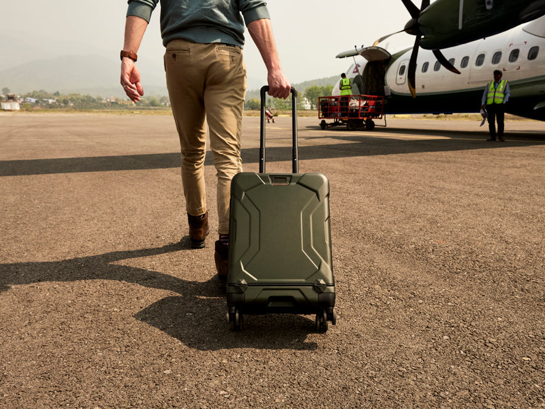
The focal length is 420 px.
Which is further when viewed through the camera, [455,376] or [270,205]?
[270,205]

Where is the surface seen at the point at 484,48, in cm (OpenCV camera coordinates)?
(690, -506, 1377)

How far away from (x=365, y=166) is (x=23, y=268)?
231 inches

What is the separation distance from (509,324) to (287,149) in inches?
348

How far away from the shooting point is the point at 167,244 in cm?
346

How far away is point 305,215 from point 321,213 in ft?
0.26

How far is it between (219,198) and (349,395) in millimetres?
1333

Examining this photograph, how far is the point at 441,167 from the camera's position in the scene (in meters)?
7.27

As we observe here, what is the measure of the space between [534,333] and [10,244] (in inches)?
145

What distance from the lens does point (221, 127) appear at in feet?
8.36

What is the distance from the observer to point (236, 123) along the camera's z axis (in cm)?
264

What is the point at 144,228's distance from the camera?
3.90m

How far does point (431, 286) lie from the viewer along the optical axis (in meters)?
2.61

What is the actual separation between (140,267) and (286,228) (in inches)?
54.5

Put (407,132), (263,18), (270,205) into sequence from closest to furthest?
(270,205)
(263,18)
(407,132)

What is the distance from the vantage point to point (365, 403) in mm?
1546

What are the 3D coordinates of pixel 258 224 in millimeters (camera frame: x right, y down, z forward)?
(-69, 99, 2076)

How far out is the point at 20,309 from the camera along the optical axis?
2.31 metres

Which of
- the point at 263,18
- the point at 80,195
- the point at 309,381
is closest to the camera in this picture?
the point at 309,381

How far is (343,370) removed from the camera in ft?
5.74

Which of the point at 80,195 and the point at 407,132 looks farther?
the point at 407,132

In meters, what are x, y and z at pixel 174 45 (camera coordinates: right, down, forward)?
(-0.57, -0.92, 2.46)

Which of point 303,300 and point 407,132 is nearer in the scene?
point 303,300
